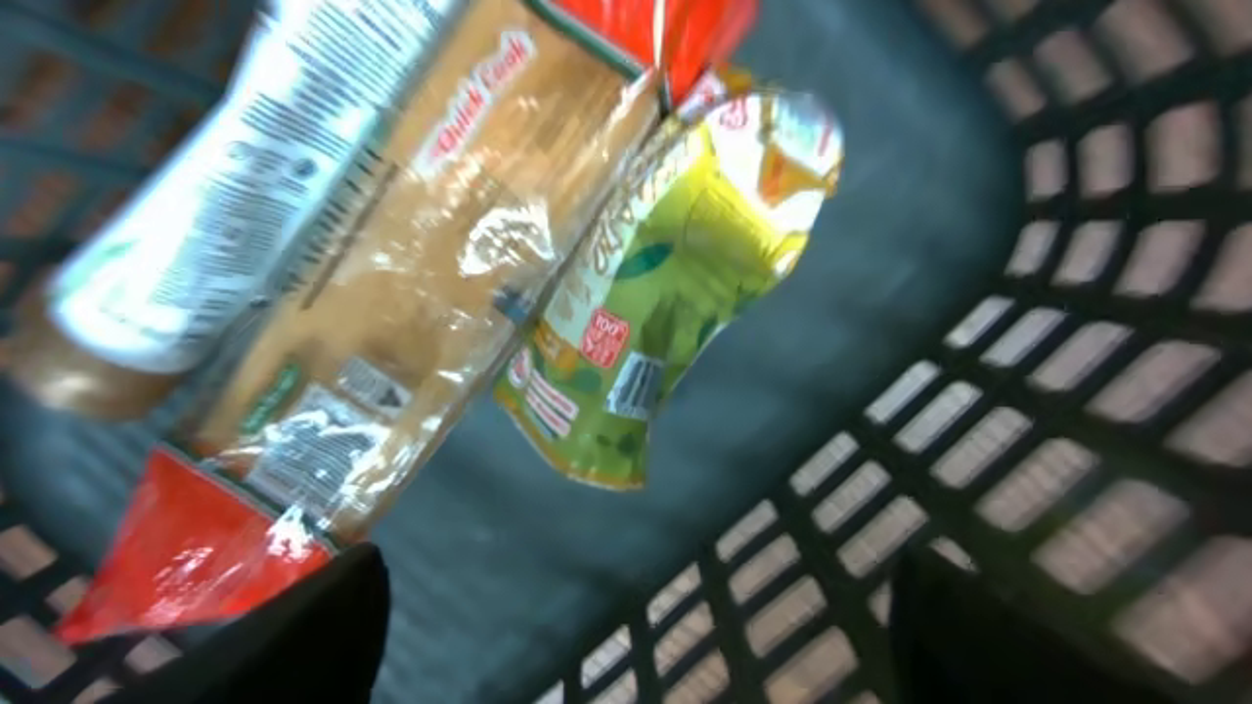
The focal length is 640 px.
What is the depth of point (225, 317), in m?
0.209
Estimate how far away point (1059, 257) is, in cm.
19.3
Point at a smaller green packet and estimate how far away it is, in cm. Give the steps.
Location: (666, 276)
Edge pixels: (545, 458), (800, 92)
Size in pixels = sqrt((800 - 545)^2 + (458 - 92)^2) = 446 px
True size: about 13.2 cm
Distance = focal length * true size / size in pixels = 640 * 13.2 / 446 = 18.9 cm
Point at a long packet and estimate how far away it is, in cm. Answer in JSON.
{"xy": [374, 294], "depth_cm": 19.6}
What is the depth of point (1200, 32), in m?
0.139
